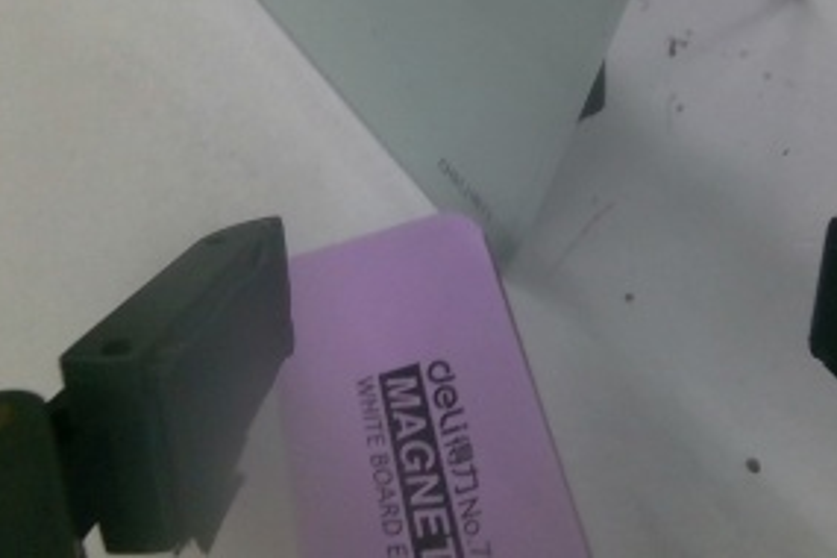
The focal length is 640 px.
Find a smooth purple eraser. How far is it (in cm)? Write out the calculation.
Position in the image: (424, 465)
Edge pixels: (289, 451), (531, 379)
Apparent size = sqrt((531 - 289)**2 + (451 - 379)**2) = 252 px
Real size ~ 4.9 cm
Depth = focal length * real size / apparent size = 640 * 4.9 / 252 = 12.4 cm
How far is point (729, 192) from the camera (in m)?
0.179
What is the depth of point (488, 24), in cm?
13.8
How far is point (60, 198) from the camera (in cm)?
18.7
